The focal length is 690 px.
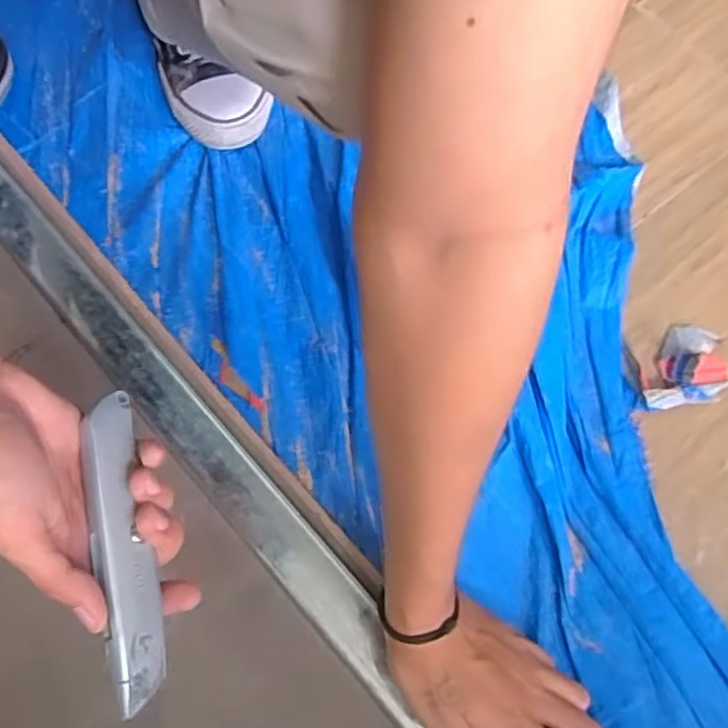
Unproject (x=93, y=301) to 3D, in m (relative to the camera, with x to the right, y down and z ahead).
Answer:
(-0.205, -0.047, 0.484)

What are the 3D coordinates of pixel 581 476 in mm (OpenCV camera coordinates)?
(136, 77, 508)

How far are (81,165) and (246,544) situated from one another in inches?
12.95

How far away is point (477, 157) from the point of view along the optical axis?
20.9 cm

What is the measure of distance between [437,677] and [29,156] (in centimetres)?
48.4

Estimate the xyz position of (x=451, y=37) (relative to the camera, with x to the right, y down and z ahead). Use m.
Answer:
(0.019, -0.083, 0.189)

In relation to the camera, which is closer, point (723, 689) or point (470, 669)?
point (470, 669)

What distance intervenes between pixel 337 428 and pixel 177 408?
0.374 feet

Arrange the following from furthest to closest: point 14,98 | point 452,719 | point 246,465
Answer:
1. point 14,98
2. point 246,465
3. point 452,719

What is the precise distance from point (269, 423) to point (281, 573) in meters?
0.11

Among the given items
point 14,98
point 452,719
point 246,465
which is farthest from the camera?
point 14,98

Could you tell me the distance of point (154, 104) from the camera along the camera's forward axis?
1.842ft

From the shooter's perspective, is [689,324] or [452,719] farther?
[689,324]

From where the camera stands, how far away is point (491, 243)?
0.24 m

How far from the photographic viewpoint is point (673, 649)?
0.48 meters

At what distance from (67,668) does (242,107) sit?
431 millimetres

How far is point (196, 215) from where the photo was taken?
53.7 centimetres

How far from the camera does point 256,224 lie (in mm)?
549

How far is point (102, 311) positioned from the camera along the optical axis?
483 mm

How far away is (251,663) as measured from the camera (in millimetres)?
423

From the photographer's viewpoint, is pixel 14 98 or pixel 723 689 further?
pixel 14 98

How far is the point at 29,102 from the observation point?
0.55 metres

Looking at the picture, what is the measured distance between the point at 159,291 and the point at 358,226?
28.8 centimetres
